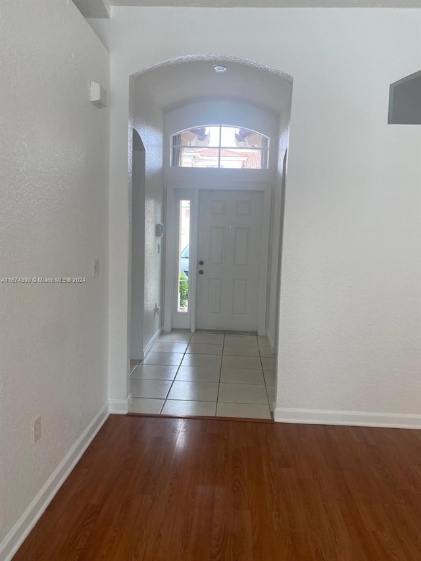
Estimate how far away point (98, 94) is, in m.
2.451
